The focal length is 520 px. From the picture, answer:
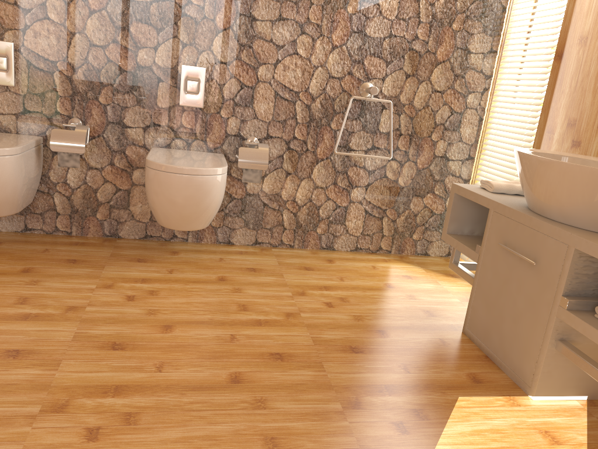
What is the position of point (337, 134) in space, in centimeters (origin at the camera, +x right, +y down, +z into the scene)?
(21, -49, 282)

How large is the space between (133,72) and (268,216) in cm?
101

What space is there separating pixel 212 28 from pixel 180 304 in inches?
54.0

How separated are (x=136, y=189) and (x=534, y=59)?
2.14 m

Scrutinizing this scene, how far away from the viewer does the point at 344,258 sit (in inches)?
116

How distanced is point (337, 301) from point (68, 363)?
3.76ft

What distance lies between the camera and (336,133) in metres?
2.82

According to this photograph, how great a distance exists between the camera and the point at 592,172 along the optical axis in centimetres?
156

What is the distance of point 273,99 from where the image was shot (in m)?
2.71

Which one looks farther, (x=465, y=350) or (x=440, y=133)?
(x=440, y=133)

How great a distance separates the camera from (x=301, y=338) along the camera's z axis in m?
1.94

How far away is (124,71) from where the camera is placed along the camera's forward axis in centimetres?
253

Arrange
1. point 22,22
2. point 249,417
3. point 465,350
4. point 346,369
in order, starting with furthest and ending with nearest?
point 22,22 > point 465,350 > point 346,369 > point 249,417

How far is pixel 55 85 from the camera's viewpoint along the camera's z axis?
8.17ft

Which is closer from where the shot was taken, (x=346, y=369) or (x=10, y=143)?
(x=346, y=369)

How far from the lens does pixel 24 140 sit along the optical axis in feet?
7.79

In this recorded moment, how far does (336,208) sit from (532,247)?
1321 mm

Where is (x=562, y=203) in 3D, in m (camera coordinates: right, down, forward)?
(0.86, -0.07, 1.69)

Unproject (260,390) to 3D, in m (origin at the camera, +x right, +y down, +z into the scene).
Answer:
(-0.12, 0.51, 1.57)

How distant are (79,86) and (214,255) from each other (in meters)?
1.06

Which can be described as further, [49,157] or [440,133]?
[440,133]

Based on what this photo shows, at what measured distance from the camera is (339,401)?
5.16 ft

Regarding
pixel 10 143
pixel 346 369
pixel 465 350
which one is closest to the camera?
pixel 346 369
